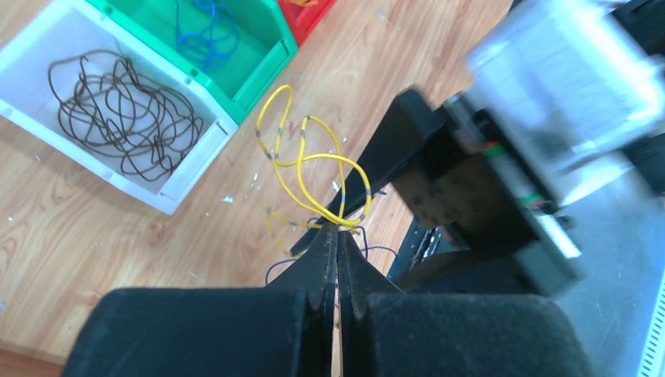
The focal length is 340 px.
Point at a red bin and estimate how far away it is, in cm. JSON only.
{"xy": [303, 17], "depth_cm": 39.7}
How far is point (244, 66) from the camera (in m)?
0.414
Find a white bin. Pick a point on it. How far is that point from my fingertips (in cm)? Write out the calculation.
Where the fingertips would meet: at (336, 234), depth ≈ 14.9 cm
White bin: at (70, 31), depth ≈ 31.0 cm
Ahead = object depth − fingertip depth = 31.0 − 14.9 = 16.1 cm
Right of the fingertips ≈ -24.8 cm
Down from the fingertips ≈ -16.7 cm
Straight-line distance = √(ahead² + right² + down²) = √(16.1² + (-24.8)² + (-16.7)²) = 34.0 cm
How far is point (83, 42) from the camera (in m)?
0.328
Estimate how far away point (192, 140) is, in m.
0.384
